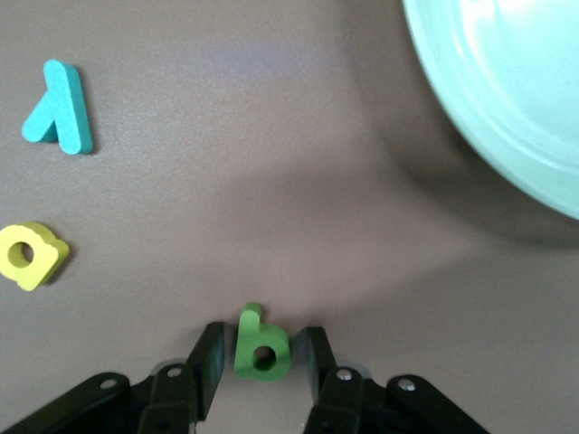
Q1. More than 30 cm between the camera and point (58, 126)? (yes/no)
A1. No

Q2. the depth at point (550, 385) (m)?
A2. It's 0.154 m away.

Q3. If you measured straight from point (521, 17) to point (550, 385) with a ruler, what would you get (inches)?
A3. Around 6.0 in, point to point.

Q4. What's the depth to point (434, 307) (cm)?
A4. Looks like 15.0 cm.

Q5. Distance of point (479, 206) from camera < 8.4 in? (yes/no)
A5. Yes

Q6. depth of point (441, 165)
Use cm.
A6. The depth is 13.9 cm.

